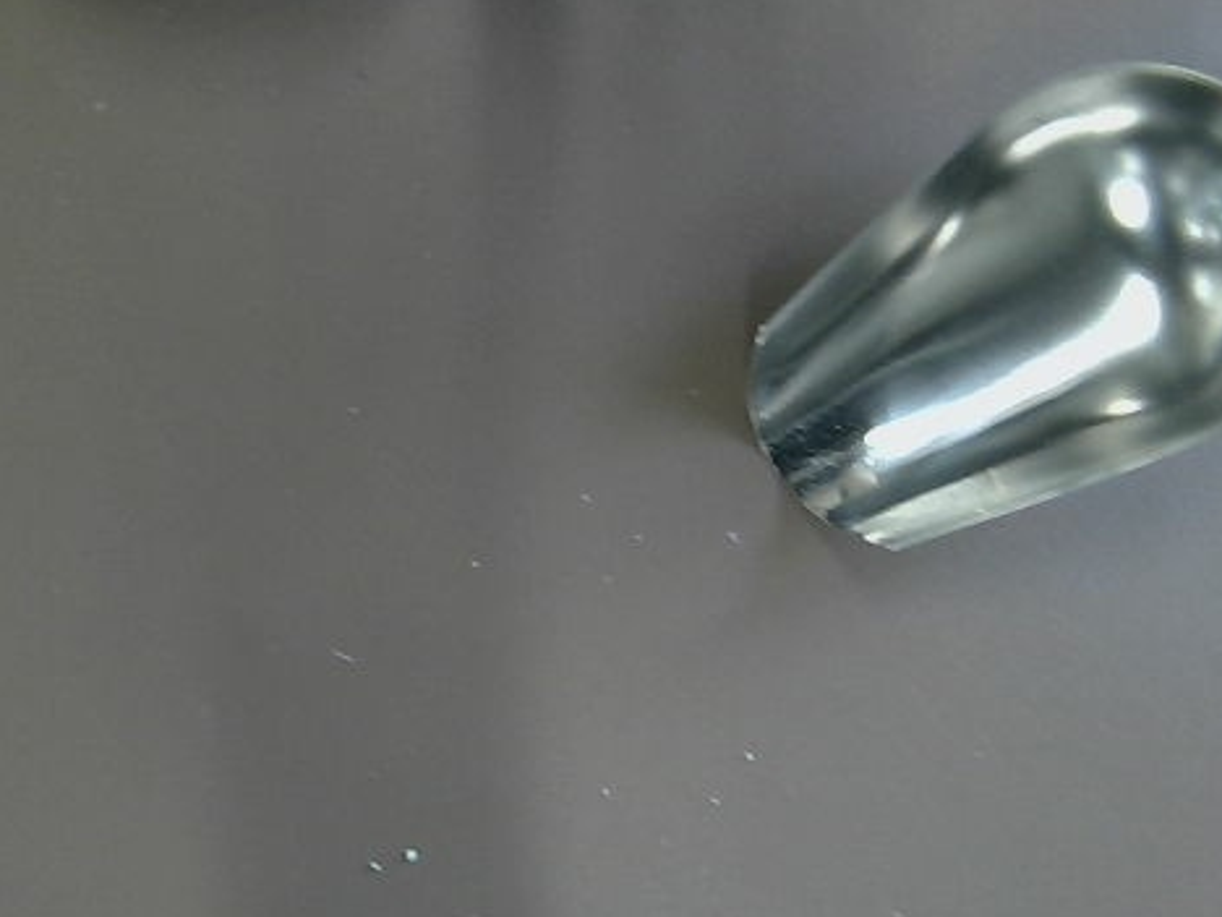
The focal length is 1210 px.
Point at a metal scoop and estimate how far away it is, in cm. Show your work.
Position in the image: (1095, 286)
Edges: (996, 121), (1217, 425)
Apparent size = sqrt((1217 - 996)^2 + (425 - 121)^2) = 376 px
True size: about 9.9 cm
Depth = focal length * true size / apparent size = 1210 * 9.9 / 376 = 31.9 cm
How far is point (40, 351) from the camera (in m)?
0.354
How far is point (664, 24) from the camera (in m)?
0.347
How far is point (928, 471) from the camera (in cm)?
32.9
